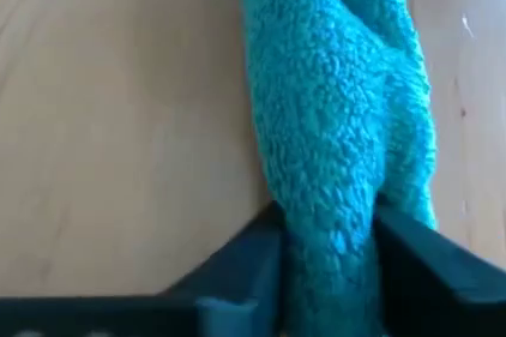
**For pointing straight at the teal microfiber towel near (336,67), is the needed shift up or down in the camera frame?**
Up.

